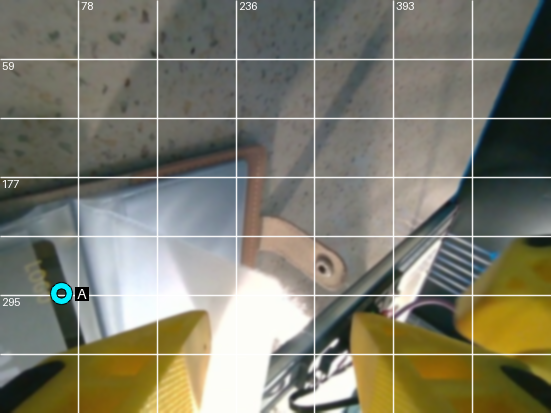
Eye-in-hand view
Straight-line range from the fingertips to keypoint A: 6.5cm.
